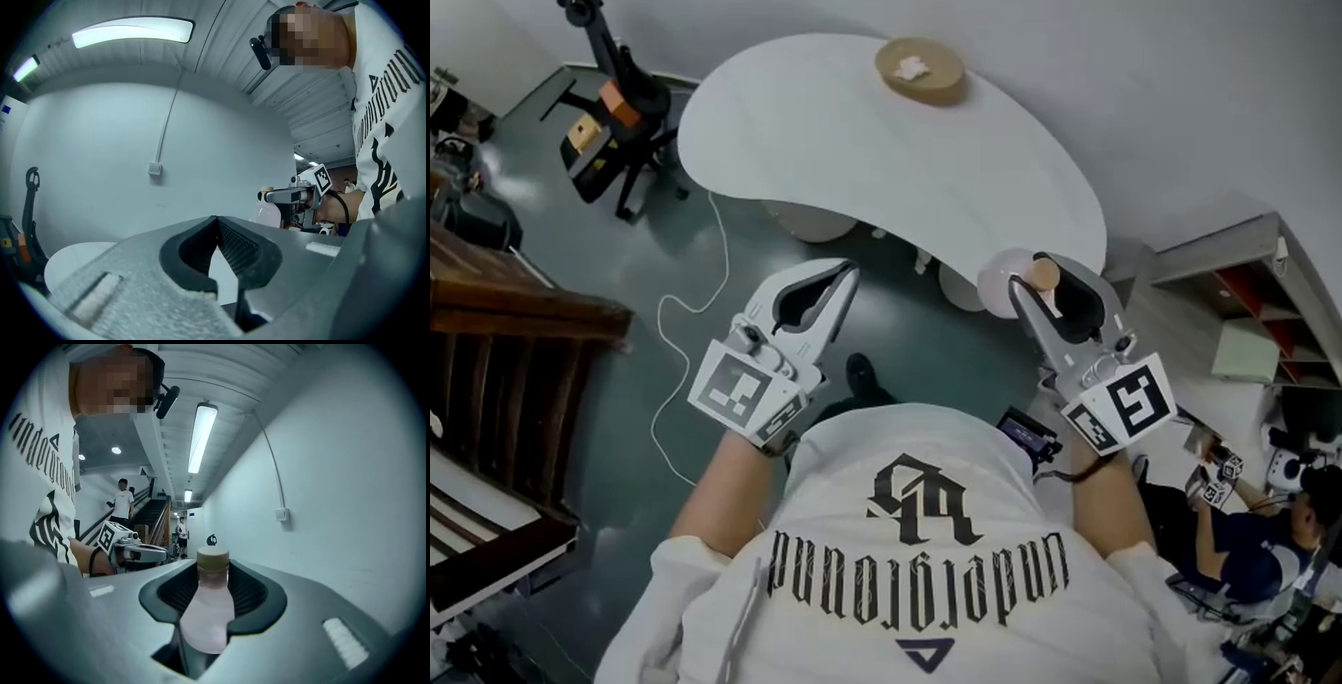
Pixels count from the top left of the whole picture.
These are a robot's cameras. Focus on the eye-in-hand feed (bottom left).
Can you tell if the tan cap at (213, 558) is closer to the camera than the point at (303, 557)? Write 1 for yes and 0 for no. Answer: 1
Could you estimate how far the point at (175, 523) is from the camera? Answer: 470.2 centimeters
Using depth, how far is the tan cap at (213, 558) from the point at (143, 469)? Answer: 740.3 centimeters
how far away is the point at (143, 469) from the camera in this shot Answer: 529.7 centimeters
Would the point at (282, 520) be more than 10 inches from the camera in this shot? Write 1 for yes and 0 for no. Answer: 1
